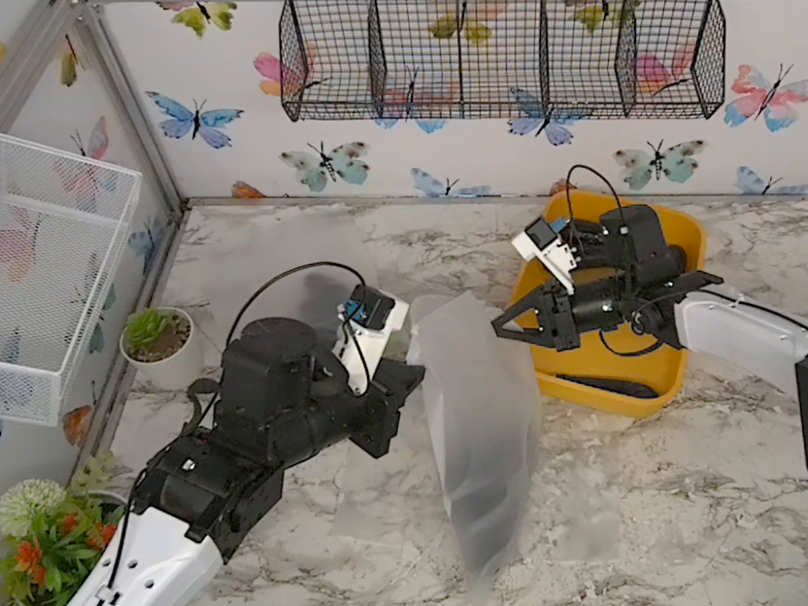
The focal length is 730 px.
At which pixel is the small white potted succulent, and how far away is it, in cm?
(152, 342), 94.7 cm
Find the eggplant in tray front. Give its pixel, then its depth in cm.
(641, 391), 96.1 cm
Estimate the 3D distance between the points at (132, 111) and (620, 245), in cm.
76.8
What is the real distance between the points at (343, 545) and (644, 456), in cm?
39.1
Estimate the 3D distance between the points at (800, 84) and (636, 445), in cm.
60.4
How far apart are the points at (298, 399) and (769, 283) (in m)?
0.803
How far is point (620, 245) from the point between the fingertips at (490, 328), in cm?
18.3
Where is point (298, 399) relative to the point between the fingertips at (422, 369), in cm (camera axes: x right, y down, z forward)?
-8.3, 0.1, -16.5
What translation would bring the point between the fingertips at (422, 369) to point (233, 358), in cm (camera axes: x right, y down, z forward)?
-12.1, -3.5, -20.3
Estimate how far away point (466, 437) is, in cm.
78.2
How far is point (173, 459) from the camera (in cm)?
52.6
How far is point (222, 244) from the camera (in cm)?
118.1
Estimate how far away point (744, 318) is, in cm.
65.4
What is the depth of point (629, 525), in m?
0.892
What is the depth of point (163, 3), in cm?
99.2
